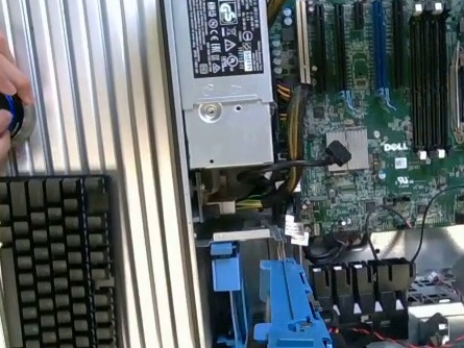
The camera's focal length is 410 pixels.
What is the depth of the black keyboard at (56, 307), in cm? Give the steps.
Actual size ≈ 12.2 cm
Endpoints: (5, 310), (113, 304)
Apparent size = sqrt((113 - 5)^2 + (310 - 304)^2) = 108 px
Depth = focal length * actual size / apparent size = 410 * 12.2 / 108 = 46.3 cm
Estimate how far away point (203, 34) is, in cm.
29.2
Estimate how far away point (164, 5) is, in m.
0.286
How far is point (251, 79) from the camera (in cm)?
29.7
